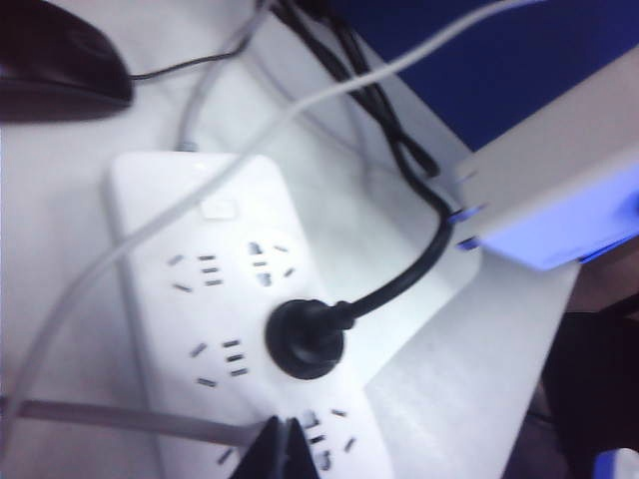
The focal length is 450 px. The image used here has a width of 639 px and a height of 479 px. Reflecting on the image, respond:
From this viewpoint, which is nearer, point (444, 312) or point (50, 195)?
point (50, 195)

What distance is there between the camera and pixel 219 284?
0.671 feet

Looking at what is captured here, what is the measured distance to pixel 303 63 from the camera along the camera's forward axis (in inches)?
14.27

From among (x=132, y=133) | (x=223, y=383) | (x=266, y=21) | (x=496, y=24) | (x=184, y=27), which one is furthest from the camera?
(x=496, y=24)

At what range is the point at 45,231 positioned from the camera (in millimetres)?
206

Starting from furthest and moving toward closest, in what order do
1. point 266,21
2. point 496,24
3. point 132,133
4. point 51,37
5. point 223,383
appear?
1. point 496,24
2. point 266,21
3. point 132,133
4. point 51,37
5. point 223,383

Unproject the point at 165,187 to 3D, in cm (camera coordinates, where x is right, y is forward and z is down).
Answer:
(-7.7, 21.6, -2.6)

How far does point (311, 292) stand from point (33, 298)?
12.0cm

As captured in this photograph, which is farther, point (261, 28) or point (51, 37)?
point (261, 28)

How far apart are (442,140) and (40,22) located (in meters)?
0.408

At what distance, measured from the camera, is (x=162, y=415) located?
0.557 ft

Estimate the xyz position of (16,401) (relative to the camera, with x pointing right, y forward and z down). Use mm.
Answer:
(-116, 168, 60)

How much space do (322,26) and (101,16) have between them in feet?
0.939

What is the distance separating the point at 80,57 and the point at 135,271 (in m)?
0.115

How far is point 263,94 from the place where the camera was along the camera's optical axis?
1.055ft

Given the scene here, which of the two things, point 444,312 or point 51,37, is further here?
point 444,312

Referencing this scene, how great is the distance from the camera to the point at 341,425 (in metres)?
0.199

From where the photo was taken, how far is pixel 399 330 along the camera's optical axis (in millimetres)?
276

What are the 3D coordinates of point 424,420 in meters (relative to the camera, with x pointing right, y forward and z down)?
(0.068, 0.322, 0.127)

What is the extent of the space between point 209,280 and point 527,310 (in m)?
0.338

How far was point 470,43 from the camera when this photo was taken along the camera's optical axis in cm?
47.9

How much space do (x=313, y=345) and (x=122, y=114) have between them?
172mm

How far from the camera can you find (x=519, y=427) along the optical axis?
1.189 feet
